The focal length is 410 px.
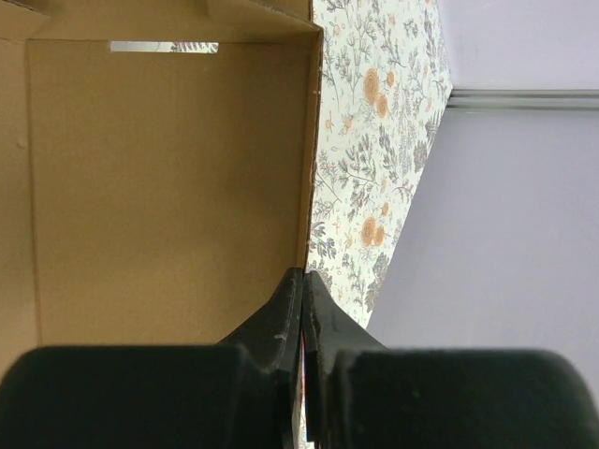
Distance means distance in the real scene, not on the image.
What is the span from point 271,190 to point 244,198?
0.041ft

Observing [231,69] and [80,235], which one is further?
[80,235]

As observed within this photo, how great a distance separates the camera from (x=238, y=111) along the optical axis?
0.560ft

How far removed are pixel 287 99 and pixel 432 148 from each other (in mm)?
656

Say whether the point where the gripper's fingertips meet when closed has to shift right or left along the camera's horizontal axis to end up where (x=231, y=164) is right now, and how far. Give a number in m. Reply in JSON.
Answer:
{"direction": "left", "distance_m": 0.030}

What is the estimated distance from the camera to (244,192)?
0.175m

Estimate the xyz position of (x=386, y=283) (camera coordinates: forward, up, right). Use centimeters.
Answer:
(65.5, -9.7, 14.1)

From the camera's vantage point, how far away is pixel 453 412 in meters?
0.030

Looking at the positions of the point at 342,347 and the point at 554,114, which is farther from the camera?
the point at 554,114

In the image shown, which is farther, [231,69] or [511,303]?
[511,303]

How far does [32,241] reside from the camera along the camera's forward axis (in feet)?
0.638

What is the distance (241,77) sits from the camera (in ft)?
0.550

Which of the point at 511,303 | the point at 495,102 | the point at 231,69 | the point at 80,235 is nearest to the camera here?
the point at 231,69

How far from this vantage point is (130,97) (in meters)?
0.178

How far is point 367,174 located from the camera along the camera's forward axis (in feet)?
1.656

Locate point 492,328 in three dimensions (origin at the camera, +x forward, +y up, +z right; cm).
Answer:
(58.1, -15.2, 28.1)

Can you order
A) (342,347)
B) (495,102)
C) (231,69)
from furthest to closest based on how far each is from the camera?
1. (495,102)
2. (231,69)
3. (342,347)

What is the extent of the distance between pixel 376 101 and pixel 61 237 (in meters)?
0.396

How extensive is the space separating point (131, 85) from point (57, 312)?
0.116m

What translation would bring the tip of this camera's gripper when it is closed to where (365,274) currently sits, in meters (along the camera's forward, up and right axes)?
(0.407, -0.049, 0.089)

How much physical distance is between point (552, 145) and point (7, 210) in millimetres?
749

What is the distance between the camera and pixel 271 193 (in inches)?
6.82

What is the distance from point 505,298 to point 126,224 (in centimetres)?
57.1

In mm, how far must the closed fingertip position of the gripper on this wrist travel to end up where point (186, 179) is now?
70

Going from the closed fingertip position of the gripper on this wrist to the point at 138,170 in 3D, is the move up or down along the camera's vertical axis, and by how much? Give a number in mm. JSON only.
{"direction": "up", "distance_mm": 44}

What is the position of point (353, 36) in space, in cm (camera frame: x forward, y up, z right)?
(42.2, 19.6, 5.6)

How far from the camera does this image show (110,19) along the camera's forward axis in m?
0.169
